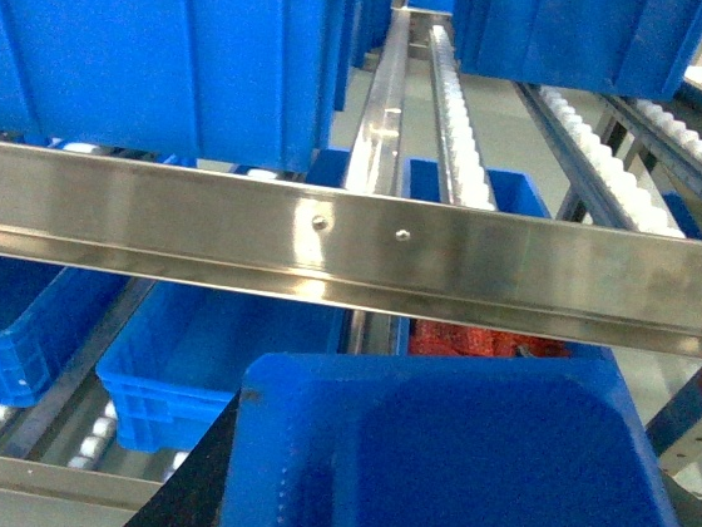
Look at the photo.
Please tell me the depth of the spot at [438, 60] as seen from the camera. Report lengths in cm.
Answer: Approximately 80.4 cm
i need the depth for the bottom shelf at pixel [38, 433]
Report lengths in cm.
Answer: Approximately 77.0 cm
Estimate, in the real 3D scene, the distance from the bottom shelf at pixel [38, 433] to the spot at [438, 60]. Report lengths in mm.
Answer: Approximately 853 mm
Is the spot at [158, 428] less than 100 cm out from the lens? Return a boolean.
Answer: True
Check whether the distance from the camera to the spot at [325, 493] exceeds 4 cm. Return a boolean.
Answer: True
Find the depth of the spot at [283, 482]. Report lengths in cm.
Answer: Approximately 6.7 cm
